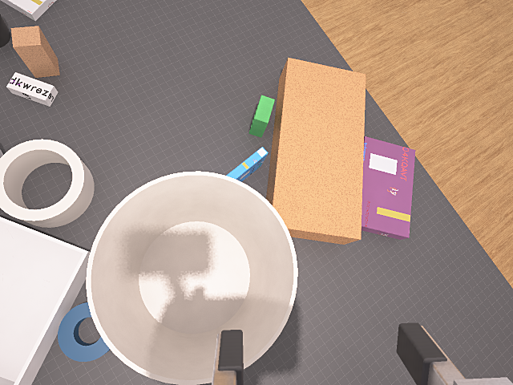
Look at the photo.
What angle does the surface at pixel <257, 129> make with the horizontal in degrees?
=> Around 90 deg.
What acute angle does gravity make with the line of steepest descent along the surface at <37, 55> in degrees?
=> Around 0 deg.
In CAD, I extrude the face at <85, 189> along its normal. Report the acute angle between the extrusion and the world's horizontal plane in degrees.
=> Around 1 deg.
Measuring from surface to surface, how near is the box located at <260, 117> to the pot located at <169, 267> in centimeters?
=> Around 13.2 centimetres.
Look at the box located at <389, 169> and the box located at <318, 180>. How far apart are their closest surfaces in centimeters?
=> Around 0.5 centimetres.
